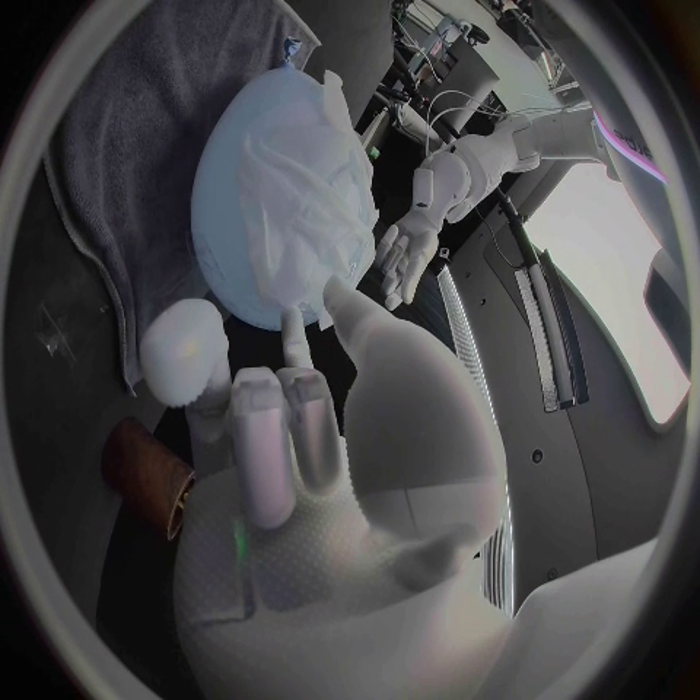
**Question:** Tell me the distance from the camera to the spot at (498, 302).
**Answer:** 178 cm.

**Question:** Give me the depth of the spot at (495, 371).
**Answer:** 159 cm.

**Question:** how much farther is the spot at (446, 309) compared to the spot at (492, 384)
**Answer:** 96 cm.

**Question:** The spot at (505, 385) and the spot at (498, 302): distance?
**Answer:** 81 cm.

